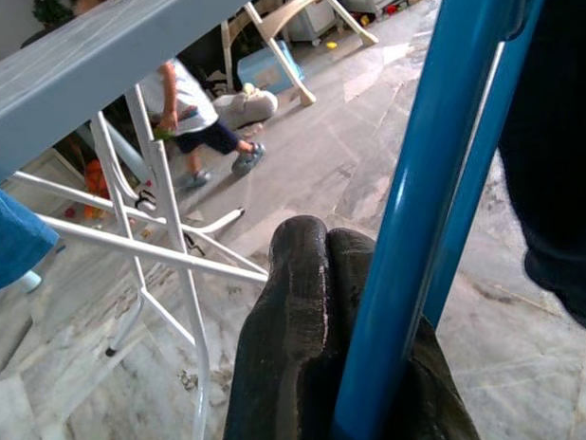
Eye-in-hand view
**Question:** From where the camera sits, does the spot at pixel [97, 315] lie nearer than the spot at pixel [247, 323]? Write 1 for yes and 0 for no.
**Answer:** 0

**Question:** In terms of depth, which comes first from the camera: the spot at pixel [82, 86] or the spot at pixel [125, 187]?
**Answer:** spot at pixel [82, 86]

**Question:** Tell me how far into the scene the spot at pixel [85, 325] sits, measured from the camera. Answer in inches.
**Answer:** 50.5

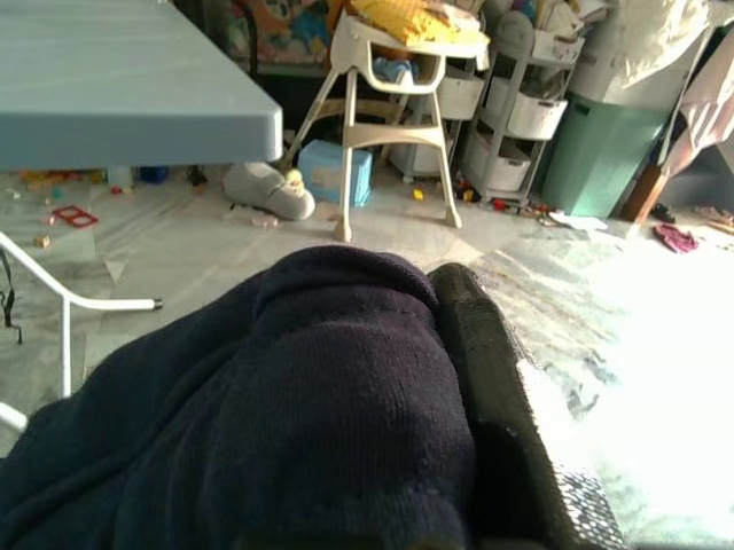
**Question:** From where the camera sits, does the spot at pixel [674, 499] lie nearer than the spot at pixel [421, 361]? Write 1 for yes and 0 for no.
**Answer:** 0

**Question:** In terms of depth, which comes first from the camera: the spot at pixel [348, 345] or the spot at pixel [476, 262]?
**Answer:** spot at pixel [348, 345]

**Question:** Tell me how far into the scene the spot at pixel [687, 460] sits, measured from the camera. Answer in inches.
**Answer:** 43.9

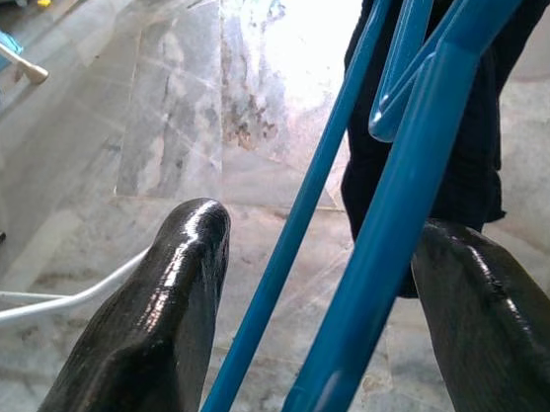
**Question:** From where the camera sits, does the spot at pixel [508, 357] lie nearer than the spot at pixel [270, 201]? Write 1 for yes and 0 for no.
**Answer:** 1

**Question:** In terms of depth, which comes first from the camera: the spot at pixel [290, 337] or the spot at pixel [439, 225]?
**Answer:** spot at pixel [439, 225]

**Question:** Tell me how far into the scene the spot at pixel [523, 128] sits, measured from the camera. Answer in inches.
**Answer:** 31.4

